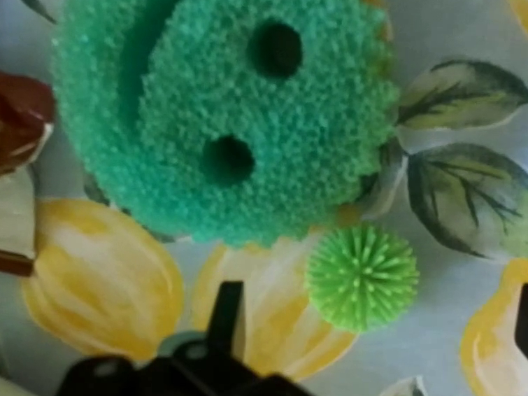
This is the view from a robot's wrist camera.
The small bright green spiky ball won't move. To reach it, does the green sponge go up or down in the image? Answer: down
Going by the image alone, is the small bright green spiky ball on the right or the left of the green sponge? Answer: right
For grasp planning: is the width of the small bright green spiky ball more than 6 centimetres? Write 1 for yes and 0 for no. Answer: 0
